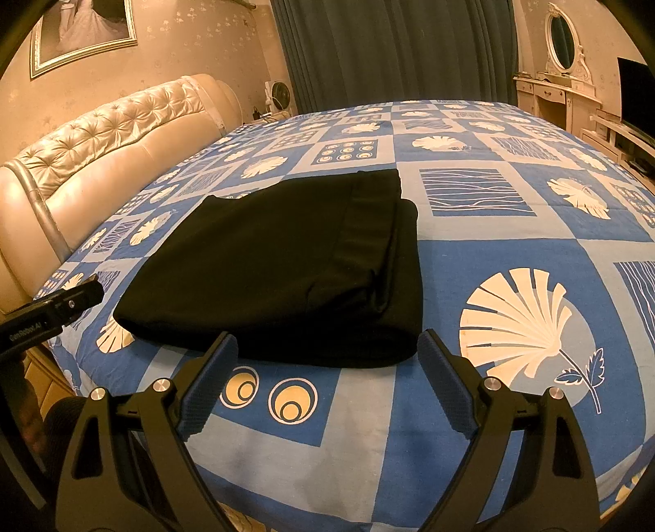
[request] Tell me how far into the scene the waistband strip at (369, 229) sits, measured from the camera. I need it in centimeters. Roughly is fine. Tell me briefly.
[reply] The distance between the lens and the waistband strip at (369, 229) is 19 cm.
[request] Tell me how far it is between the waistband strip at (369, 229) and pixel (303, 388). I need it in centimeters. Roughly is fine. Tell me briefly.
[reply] Taking depth into account, the waistband strip at (369, 229) and pixel (303, 388) are 13 cm apart.
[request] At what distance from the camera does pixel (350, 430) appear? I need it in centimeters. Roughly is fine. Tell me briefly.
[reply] From the lens, pixel (350, 430) is about 13 cm away.
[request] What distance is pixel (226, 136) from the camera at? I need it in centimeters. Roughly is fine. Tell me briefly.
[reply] The estimated depth of pixel (226, 136) from the camera is 137 cm.
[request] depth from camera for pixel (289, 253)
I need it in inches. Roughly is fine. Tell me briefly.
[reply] Measured from the camera, pixel (289, 253) is 8 in away.
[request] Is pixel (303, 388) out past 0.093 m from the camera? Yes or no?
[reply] Yes
